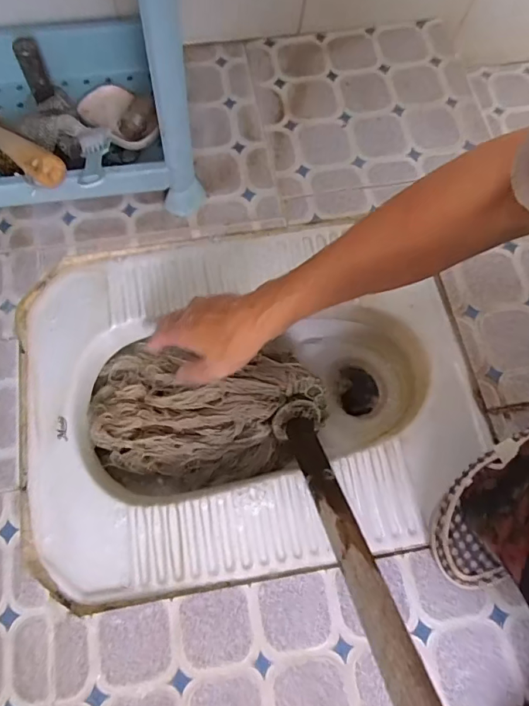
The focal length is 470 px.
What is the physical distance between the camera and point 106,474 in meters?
0.513

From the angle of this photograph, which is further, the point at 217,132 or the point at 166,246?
the point at 217,132

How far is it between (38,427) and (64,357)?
0.084 metres

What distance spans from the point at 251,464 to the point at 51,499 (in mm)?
219

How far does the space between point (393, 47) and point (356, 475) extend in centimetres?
61.2

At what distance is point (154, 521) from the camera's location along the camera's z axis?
1.576 feet

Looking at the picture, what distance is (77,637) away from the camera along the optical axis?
44.0cm

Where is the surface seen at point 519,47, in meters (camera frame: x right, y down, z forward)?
(0.449, -0.540, 0.838)

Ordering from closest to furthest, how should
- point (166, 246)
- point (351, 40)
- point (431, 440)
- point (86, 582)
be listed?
point (86, 582)
point (431, 440)
point (166, 246)
point (351, 40)

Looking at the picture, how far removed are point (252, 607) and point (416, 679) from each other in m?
0.185

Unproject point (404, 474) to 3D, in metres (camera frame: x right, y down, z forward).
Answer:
(0.145, 0.126, 0.503)

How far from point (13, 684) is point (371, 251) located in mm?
492

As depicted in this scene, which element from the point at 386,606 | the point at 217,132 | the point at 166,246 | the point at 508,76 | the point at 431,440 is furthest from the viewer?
the point at 508,76

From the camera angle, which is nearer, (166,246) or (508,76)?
(166,246)

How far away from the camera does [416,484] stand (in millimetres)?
499

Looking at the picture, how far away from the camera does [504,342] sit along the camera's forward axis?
0.557 meters

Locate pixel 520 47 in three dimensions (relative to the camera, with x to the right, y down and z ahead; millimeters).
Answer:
(450, -540, 837)

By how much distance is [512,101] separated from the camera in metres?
0.795

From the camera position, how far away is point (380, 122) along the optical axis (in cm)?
65.0

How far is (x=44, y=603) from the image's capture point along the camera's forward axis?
1.467ft

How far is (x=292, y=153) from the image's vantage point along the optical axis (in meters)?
0.626

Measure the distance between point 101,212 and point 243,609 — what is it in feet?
1.568

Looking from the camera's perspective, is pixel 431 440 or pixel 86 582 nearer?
pixel 86 582
